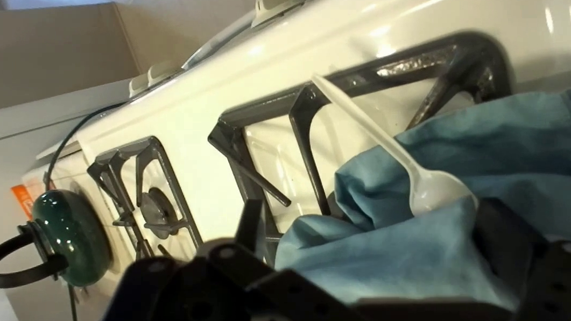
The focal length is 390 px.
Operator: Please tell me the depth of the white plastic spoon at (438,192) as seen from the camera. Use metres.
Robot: 0.176
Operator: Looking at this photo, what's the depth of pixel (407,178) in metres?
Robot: 0.229
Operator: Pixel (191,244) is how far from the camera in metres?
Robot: 0.563
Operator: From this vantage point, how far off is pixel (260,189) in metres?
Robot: 0.401
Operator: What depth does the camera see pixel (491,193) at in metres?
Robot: 0.177
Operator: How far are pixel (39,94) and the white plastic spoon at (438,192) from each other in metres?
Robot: 2.661
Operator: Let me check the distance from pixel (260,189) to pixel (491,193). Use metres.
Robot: 0.254
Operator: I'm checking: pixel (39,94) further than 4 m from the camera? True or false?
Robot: false
